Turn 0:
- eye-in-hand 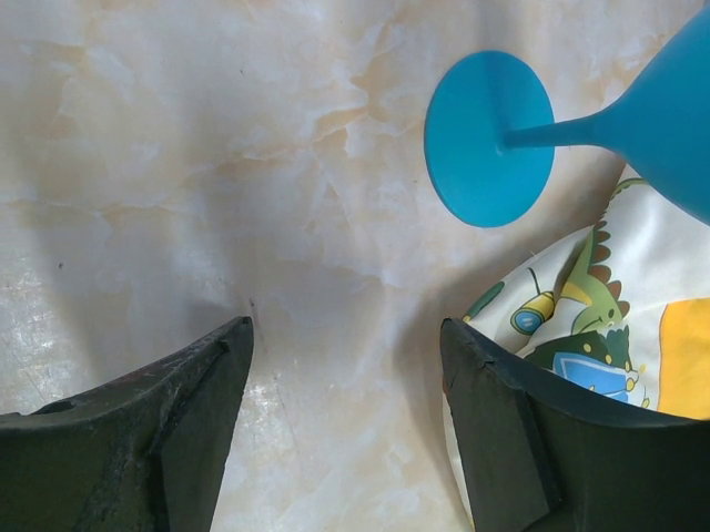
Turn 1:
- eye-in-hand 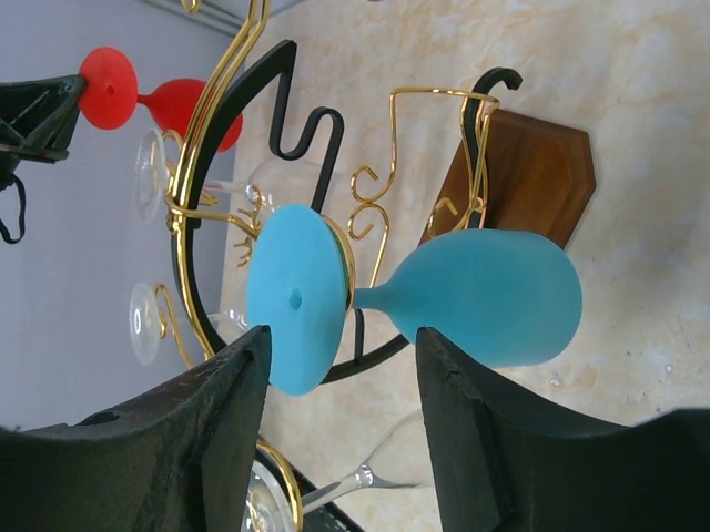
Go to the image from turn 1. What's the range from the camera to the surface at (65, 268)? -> about 729 mm
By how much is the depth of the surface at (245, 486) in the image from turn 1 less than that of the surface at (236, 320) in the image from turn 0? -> 36 mm
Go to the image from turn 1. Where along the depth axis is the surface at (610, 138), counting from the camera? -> about 338 mm
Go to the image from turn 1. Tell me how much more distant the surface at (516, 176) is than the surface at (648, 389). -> about 63 mm
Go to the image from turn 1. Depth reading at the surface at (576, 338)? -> about 355 mm
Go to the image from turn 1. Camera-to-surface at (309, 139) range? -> about 266 mm
